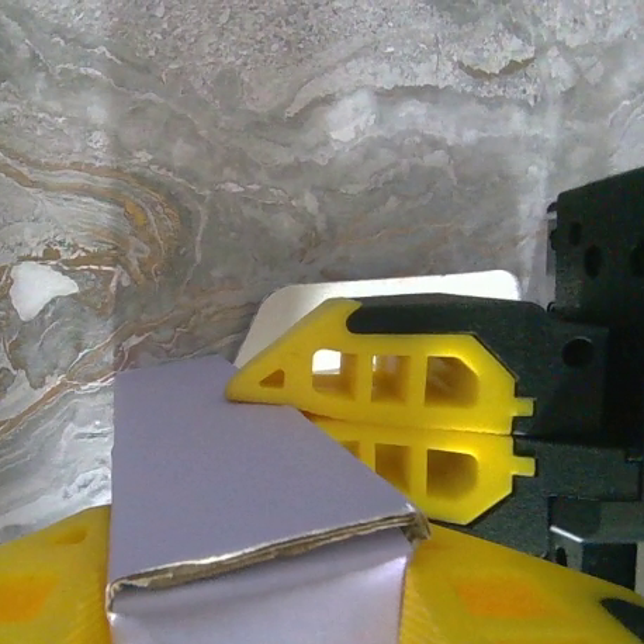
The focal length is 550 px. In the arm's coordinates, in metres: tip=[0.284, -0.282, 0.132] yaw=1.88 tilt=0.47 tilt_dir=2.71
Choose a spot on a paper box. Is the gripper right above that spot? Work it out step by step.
Paper box: pixel (262, 547)
Spot straight below the gripper: (250, 545)
Offset right in the image ~ -0.006 m (measured in the arm's xy plane; from this camera angle, the point appears right of the landing spot)
Offset up in the image ~ 0.011 m
Image right, in the arm's axes = (cos(yaw), sin(yaw)) = (cos(1.88), sin(1.88)) = (-0.304, 0.953)
Image up, in the arm's axes = (-sin(yaw), cos(yaw)) = (-0.953, -0.304)
Move = offset right * image right + offset up * image up = -0.006 * (-0.304, 0.953) + 0.011 * (-0.953, -0.304) = (-0.009, -0.009) m
Goal = tip + move = (0.284, -0.282) + (-0.009, -0.009) = (0.275, -0.291) m
Length of the move = sqrt((-0.009)**2 + (-0.009)**2) = 0.013 m
Lined up (within 0.02 m)? 0.013 < 0.02, so yes
